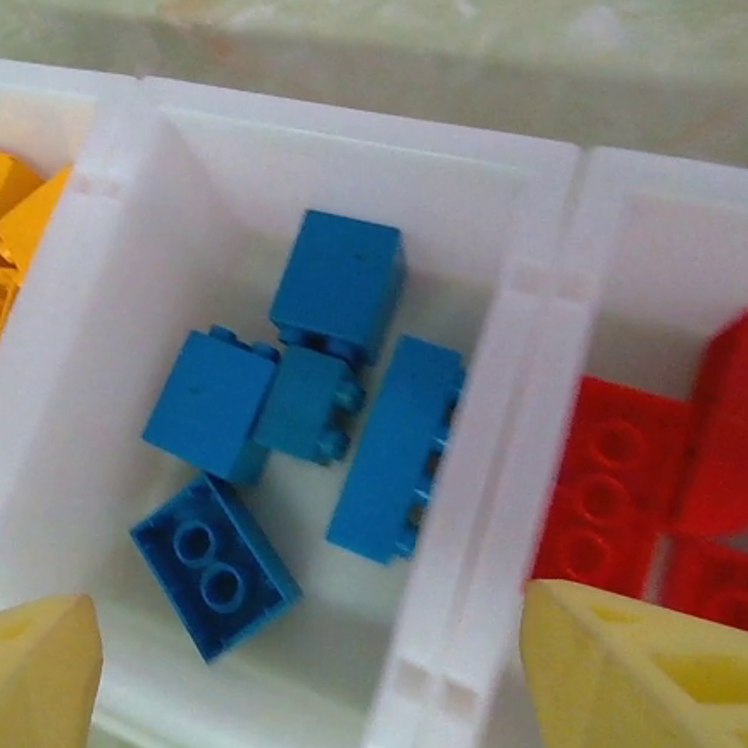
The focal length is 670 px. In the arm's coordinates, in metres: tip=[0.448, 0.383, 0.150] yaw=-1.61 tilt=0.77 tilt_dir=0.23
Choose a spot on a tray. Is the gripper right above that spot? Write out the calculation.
Tray: at (509, 461)
Where the gripper would land: (411, 588)
Offset right in the image: about 0.031 m
Offset up in the image: about 0.027 m
Image right, in the arm's axes = (cos(yaw), sin(yaw)) = (cos(-1.61), sin(-1.61)) = (-0.039, -0.999)
Image up, in the arm's axes = (-sin(yaw), cos(yaw)) = (0.999, -0.039)
Move = offset right * image right + offset up * image up = 0.031 * (-0.039, -0.999) + 0.027 * (0.999, -0.039) = (0.026, -0.032) m
New position = tip + move = (0.448, 0.383) + (0.026, -0.032) = (0.474, 0.351) m
Length of the move = sqrt(0.026^2 + (-0.032)^2) = 0.041 m
Lined up (within 0.02 m)? 0.041 >= 0.02, so no
